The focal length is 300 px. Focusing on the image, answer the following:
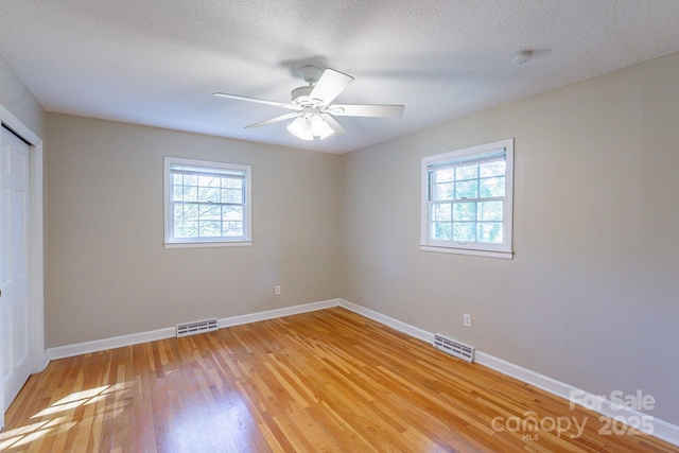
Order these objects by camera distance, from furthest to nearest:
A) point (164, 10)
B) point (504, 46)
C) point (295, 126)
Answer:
point (295, 126) → point (504, 46) → point (164, 10)

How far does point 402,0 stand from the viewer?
148 centimetres

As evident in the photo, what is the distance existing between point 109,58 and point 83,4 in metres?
0.55

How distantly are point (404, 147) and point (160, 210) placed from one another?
3.01 m

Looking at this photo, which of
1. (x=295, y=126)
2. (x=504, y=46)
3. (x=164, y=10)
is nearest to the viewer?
(x=164, y=10)

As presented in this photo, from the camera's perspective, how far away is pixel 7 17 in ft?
5.27

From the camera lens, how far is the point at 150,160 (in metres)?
3.46

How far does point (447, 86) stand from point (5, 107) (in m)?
3.12

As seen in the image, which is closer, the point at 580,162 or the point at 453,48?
the point at 453,48

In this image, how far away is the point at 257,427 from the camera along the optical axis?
203 cm

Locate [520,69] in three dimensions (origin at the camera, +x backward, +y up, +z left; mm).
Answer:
(-2141, 1104, -1272)

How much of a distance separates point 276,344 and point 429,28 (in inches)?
125

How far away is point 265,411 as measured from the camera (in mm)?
2197

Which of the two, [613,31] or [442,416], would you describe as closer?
[613,31]

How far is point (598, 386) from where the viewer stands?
2213 millimetres

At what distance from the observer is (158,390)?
245 centimetres

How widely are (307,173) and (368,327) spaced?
2380 mm

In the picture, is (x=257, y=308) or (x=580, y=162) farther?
(x=257, y=308)

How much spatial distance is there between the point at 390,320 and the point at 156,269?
115 inches

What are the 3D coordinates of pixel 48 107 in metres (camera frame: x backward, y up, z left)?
(-2.86, 1.12, 2.73)

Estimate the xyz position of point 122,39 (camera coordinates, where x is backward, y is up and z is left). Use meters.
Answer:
(-1.81, 1.11, 1.29)

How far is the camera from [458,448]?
1840 millimetres

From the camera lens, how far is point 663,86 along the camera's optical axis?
1.95 meters
